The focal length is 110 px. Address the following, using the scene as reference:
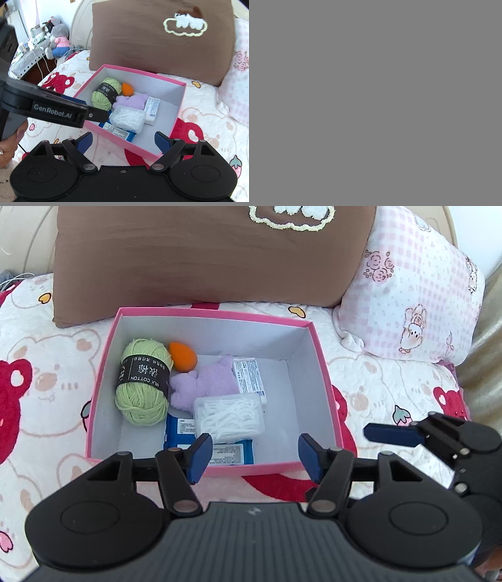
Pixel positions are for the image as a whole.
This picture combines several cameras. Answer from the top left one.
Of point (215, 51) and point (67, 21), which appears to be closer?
point (215, 51)

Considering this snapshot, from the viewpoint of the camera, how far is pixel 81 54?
0.662 metres

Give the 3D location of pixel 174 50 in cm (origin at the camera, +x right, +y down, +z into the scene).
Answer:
(17.4, -19.4, 33.3)

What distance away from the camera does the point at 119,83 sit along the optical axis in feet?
1.285

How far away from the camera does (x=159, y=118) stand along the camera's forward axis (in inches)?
13.34

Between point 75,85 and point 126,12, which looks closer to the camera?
point 126,12

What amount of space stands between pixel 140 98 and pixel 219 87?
0.309 m

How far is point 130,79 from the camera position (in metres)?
0.370

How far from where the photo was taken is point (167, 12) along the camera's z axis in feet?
0.873

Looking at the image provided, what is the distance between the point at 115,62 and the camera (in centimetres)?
45.7

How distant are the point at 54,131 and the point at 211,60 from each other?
2.016 feet

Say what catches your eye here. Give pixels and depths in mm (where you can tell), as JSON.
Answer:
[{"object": "cluttered side table", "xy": [23, 59]}, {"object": "grey plush rabbit", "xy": [58, 42], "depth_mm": 785}]

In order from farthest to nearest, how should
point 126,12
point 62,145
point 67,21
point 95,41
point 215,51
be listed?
point 67,21
point 95,41
point 126,12
point 215,51
point 62,145

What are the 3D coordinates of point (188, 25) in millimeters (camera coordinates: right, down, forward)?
(207, -257, 252)

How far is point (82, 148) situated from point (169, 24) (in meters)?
0.409

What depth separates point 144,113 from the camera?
0.297m

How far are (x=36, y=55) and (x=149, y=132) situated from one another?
3.742 ft

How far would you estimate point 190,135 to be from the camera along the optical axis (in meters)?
0.289
